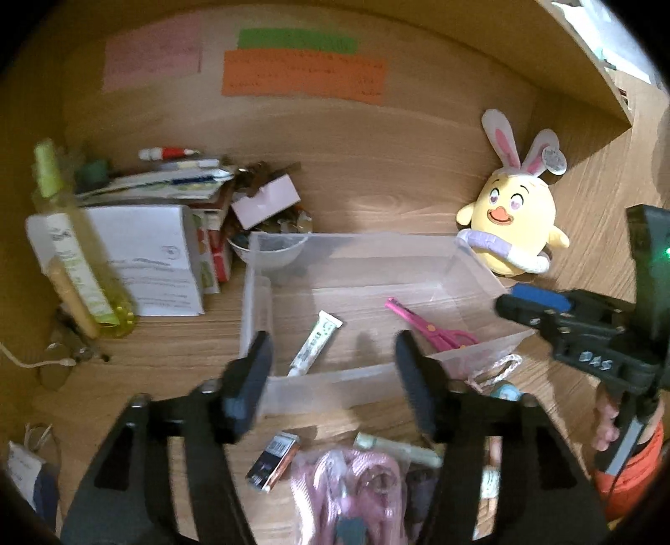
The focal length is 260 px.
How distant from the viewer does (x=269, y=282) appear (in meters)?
0.289

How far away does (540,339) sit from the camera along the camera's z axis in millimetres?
275

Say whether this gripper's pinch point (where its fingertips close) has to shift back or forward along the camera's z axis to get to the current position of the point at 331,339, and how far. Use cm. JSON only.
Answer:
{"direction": "forward", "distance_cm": 12.5}

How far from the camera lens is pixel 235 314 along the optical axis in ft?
0.868

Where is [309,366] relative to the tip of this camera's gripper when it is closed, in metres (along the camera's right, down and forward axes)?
(-0.022, 0.047, 0.081)

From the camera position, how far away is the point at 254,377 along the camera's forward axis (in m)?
0.088

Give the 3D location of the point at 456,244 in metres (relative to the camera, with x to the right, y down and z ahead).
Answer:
(0.158, -0.035, 0.307)

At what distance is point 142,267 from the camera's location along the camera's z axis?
0.644ft

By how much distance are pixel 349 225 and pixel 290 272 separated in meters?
0.150

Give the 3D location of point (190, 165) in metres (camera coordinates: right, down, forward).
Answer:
(-0.158, -0.116, 0.233)

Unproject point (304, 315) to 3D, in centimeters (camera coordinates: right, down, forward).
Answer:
(-3.3, 4.7, 27.7)

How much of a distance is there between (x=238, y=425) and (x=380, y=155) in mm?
358

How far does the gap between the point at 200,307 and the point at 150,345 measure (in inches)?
2.89

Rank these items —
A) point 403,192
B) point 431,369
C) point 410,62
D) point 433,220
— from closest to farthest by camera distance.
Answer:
point 431,369, point 410,62, point 403,192, point 433,220

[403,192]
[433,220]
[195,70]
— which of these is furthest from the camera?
[433,220]

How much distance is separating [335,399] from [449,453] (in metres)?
0.144

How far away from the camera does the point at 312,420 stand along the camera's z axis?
18.9 cm

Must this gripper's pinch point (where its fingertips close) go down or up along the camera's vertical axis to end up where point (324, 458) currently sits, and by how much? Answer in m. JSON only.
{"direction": "down", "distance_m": 0.090}

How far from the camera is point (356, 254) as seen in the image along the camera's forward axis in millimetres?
288

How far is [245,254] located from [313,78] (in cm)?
23.1

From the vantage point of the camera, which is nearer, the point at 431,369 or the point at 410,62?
the point at 431,369

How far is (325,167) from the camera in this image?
0.333 m

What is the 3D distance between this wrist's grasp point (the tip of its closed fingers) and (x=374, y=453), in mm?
100

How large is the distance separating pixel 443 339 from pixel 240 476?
238 mm

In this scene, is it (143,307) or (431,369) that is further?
(143,307)

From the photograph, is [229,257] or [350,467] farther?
[229,257]

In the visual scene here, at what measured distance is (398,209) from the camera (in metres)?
0.405
